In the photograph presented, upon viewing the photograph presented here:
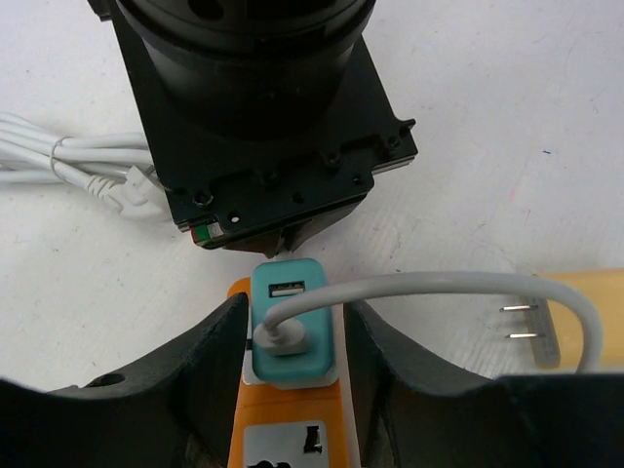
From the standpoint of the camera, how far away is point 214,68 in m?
0.078

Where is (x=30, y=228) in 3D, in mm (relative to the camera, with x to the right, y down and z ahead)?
(-181, -5, 237)

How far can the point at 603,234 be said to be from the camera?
7.73 inches

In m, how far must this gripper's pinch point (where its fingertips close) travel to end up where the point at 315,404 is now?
0.039

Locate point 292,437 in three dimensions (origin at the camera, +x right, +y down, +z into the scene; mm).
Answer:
(-9, 72, 137)

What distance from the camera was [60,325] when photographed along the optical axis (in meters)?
0.210

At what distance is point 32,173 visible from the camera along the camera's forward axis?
0.774 ft

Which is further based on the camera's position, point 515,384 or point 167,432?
point 167,432

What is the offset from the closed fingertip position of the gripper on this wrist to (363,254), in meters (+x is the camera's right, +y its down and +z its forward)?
(0.032, -0.015, 0.058)

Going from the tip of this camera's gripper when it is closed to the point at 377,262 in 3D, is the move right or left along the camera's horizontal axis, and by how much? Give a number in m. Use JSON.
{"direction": "right", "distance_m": 0.040}

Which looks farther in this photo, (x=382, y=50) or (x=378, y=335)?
(x=382, y=50)

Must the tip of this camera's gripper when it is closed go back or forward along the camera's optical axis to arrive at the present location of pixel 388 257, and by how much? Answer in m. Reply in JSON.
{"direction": "forward", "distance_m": 0.056}

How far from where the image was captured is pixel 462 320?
188 millimetres

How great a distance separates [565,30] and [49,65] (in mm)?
375

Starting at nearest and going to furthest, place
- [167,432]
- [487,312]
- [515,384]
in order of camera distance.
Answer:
[515,384] → [167,432] → [487,312]

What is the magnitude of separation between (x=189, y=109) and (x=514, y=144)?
0.193m

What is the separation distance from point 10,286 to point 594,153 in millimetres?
349

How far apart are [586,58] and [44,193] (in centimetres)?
36.0

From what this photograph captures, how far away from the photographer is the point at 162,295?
21.0cm

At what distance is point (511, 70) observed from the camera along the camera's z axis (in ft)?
0.793

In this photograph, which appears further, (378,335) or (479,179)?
(479,179)

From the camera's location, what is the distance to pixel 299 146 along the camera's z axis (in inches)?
4.41

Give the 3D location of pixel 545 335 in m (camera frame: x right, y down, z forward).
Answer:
(0.100, 0.044, 0.166)

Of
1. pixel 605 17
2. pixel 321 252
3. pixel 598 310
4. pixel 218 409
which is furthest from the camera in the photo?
pixel 605 17

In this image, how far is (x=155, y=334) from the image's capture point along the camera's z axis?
0.664ft

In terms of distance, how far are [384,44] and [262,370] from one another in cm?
23.2

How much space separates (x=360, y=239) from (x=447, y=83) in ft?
0.398
